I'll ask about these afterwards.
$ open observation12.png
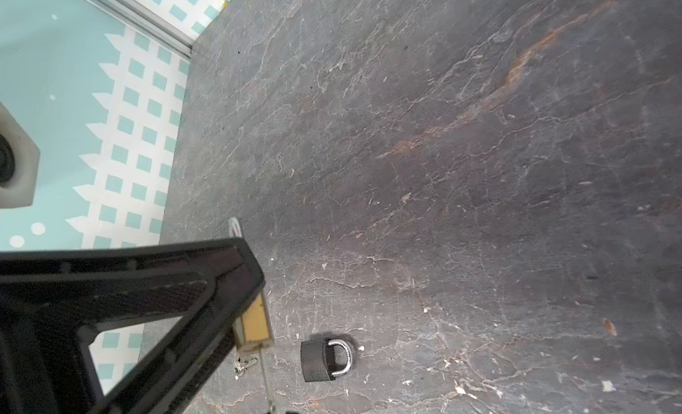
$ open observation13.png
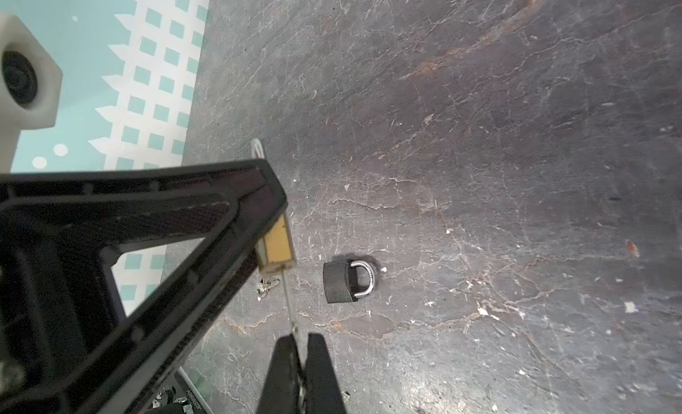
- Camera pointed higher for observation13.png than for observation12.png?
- no
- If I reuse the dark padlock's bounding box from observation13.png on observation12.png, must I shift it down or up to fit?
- down
